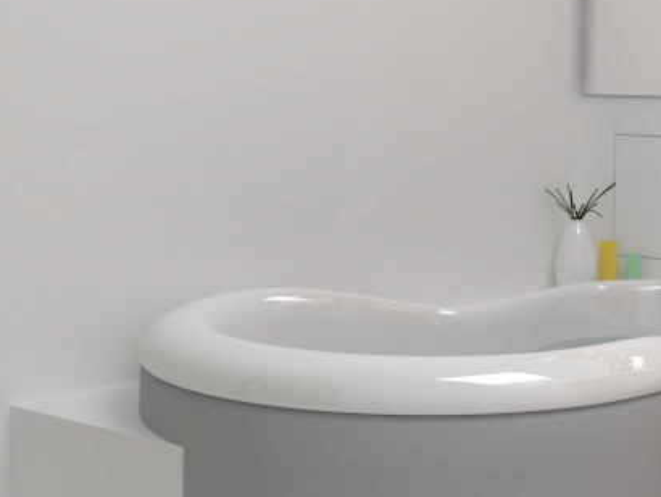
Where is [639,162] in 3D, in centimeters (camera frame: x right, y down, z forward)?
(83, -23, 381)

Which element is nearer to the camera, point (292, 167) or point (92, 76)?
point (92, 76)

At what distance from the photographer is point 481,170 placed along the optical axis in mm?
3590

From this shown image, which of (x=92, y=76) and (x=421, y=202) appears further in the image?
(x=421, y=202)

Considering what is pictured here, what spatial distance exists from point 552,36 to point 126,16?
4.68 feet

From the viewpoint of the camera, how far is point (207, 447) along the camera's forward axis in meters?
2.28

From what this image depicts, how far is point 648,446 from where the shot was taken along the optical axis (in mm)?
2260

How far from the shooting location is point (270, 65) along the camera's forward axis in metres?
3.02

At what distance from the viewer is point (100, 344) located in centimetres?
277

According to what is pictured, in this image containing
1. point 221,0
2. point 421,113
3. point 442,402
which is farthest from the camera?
point 421,113

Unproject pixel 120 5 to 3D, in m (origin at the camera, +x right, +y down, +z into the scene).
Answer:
(-0.39, -0.46, 2.73)

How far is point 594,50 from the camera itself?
3865 millimetres

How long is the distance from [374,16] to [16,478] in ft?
4.21

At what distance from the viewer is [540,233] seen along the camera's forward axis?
150 inches

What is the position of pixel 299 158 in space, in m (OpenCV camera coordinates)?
(-0.07, -0.19, 3.11)

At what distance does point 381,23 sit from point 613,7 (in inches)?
33.8

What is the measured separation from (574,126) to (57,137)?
1700 mm

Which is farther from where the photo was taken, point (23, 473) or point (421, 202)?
point (421, 202)

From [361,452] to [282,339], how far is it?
78 centimetres

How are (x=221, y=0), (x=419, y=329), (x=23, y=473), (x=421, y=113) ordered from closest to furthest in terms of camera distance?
(x=23, y=473) → (x=221, y=0) → (x=419, y=329) → (x=421, y=113)

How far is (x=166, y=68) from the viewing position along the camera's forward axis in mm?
2820

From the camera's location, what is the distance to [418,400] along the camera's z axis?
6.97 ft

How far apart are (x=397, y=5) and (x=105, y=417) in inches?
49.6
